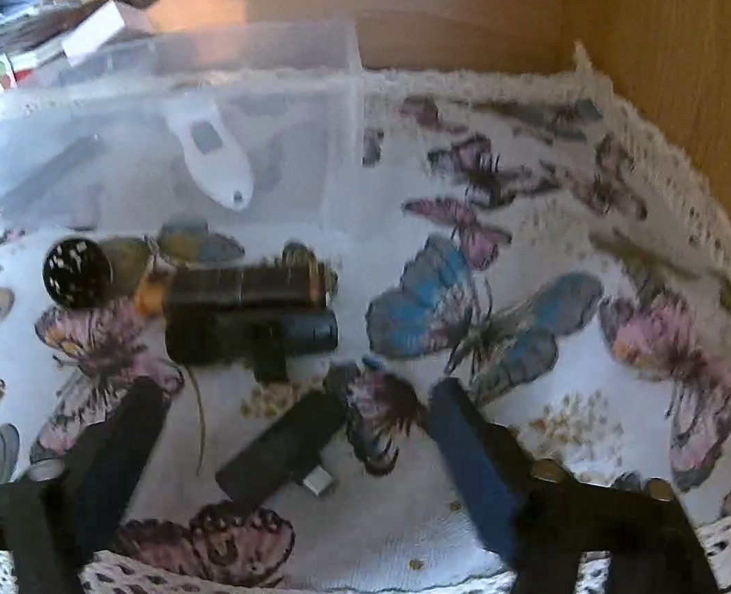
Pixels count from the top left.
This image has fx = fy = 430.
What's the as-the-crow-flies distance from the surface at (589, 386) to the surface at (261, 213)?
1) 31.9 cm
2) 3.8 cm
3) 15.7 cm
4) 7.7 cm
3
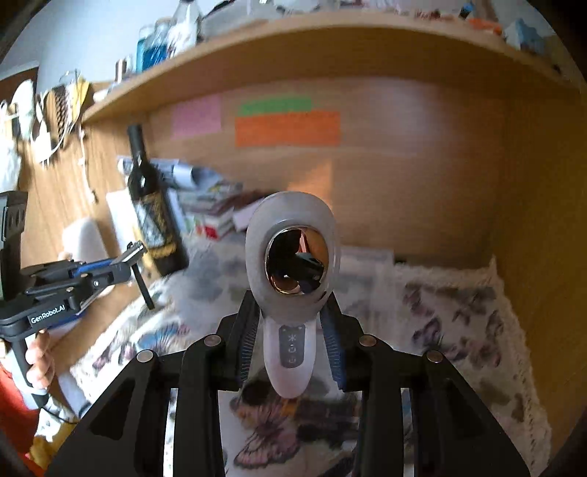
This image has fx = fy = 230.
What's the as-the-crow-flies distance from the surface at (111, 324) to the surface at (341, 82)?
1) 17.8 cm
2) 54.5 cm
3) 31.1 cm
2
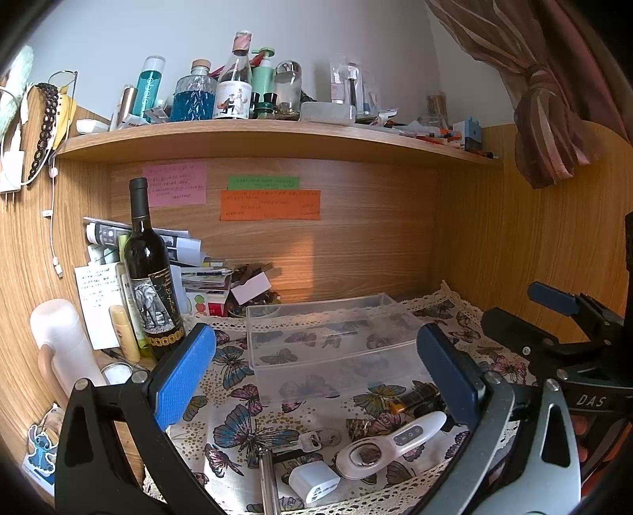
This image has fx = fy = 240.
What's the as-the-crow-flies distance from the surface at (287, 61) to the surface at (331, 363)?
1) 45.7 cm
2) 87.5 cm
1
